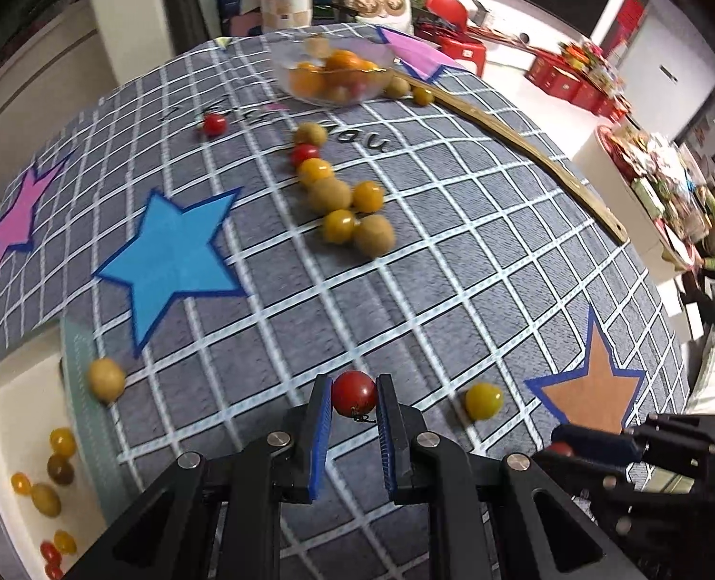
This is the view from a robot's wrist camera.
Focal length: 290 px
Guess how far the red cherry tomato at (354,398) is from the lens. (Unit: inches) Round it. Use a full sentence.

The depth of the red cherry tomato at (354,398) is 4 inches.

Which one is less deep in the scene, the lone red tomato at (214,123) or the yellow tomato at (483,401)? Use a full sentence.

Comparing the lone red tomato at (214,123) and the yellow tomato at (483,401), the smaller distance from the camera belongs to the yellow tomato.

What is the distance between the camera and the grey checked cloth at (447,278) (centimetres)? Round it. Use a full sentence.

Measured from the camera, the grey checked cloth at (447,278) is 18 centimetres away.

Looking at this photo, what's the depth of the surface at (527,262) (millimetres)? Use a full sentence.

The depth of the surface at (527,262) is 197 millimetres.

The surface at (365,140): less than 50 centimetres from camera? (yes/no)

Yes

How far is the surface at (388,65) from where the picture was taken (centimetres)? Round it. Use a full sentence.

The surface at (388,65) has a depth from the camera of 23 centimetres.

